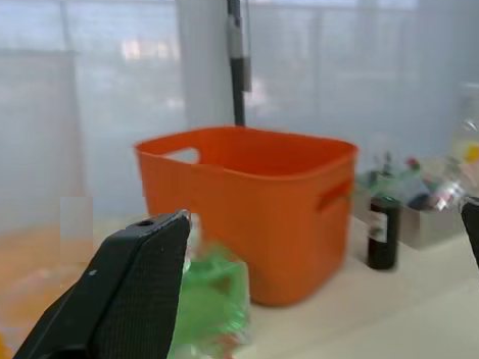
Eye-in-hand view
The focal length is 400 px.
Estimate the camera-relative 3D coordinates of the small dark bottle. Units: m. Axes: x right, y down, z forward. [0.111, 0.031, 0.454]
